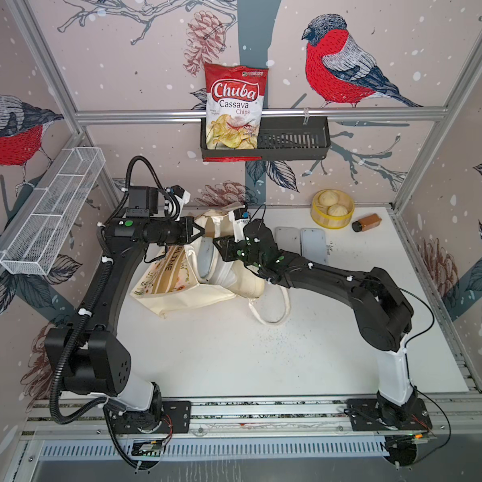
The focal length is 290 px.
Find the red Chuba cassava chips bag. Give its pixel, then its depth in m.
(236, 94), 0.844 m
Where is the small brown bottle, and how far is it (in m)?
(373, 221), 1.140 m
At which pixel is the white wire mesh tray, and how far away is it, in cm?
(33, 250), 70.7 cm
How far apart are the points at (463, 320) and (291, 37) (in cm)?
99.1
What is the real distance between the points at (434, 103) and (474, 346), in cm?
76.0
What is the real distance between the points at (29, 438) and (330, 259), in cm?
99.5
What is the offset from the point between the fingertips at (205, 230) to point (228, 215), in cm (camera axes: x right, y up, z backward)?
6.1, 4.2, -1.9
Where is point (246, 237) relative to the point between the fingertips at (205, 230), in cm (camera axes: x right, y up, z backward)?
11.0, -1.6, 9.3
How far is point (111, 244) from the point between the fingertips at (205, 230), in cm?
29.8
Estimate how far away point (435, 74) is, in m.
0.878
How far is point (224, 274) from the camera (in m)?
0.912
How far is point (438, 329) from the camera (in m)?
0.898
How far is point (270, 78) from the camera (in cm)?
89.0
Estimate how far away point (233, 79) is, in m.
0.832
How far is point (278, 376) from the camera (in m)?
0.820
